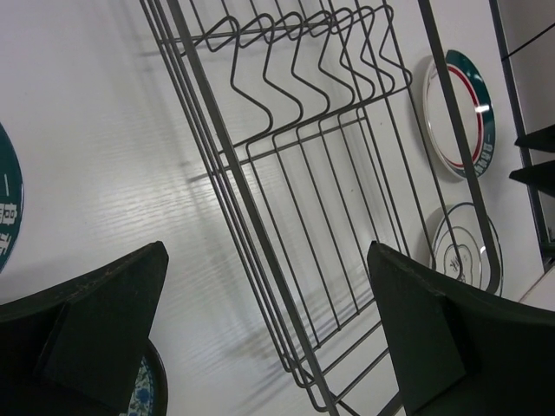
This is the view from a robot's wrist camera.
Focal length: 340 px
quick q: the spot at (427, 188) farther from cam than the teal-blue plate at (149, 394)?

Yes

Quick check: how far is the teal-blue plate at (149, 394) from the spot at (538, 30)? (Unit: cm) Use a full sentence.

The 3D distance between the teal-blue plate at (149, 394) and the spot at (538, 30) comes to 100.7 centimetres.

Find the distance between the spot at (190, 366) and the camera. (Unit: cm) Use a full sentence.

The camera sees the spot at (190, 366) at a depth of 27.9 centimetres.

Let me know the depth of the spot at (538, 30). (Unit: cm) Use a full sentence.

Seen from the camera, the spot at (538, 30) lies at a depth of 76.2 centimetres.

